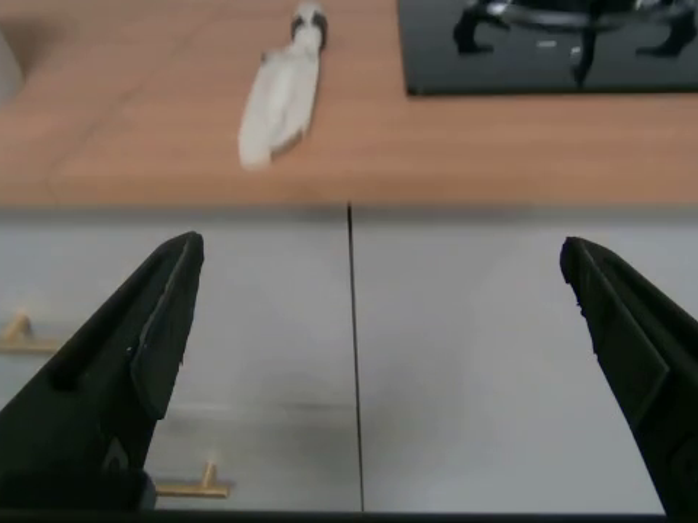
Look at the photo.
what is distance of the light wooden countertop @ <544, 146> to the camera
approximately 0.242 m
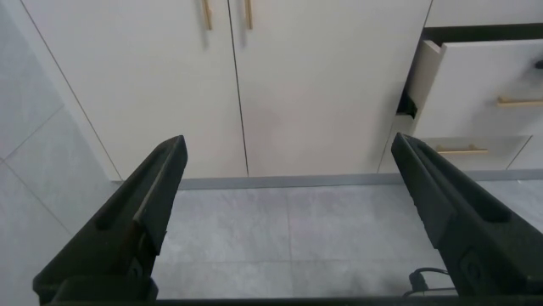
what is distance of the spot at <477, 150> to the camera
approximately 0.824 m
